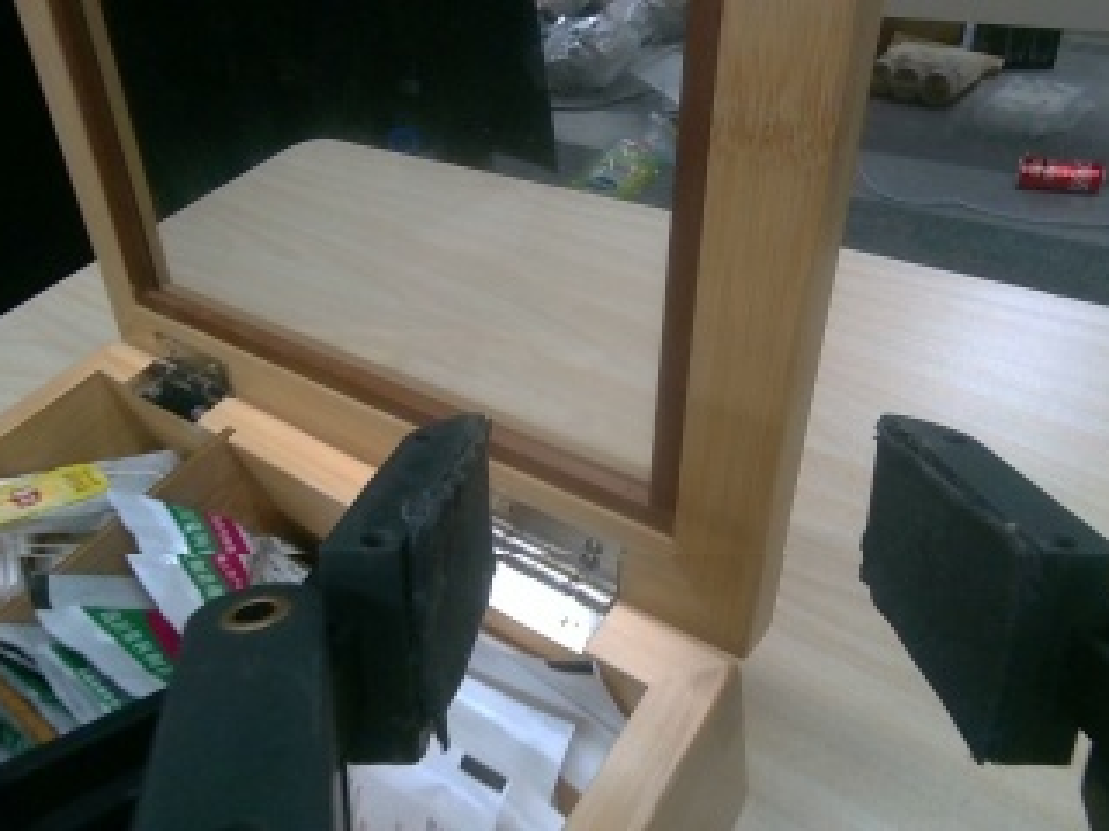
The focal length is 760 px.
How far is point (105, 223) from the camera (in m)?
0.222
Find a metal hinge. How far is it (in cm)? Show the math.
Position in the image: (556, 590)
Opposite edges: (523, 622), (564, 523)
Size in pixels = sqrt((564 - 523)**2 + (622 - 523)**2) = 107 px
Actual size ~ 2.2 cm
Depth = focal length * actual size / size in pixels = 760 * 2.2 / 107 = 15.6 cm
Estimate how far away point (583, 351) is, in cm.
14.8
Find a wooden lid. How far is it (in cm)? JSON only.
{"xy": [410, 285], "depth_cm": 17.4}
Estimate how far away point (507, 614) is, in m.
0.156
